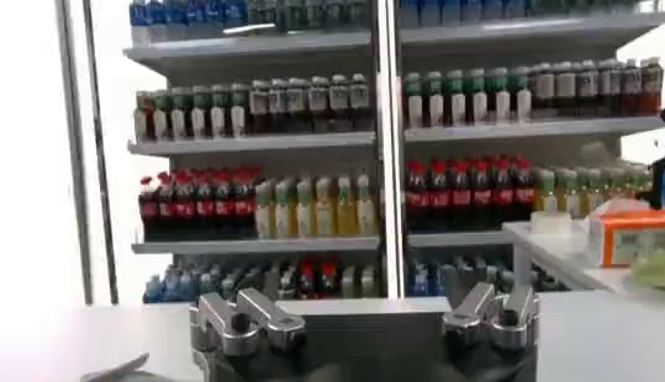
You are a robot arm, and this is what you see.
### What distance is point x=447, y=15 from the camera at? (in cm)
139.7 centimetres

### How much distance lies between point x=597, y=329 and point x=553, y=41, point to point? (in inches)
50.2 inches

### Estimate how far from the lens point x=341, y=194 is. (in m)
1.408 metres

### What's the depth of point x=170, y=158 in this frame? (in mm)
1813 millimetres

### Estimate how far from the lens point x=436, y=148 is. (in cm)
163.4 centimetres

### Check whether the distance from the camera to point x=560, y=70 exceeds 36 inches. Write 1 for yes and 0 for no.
1

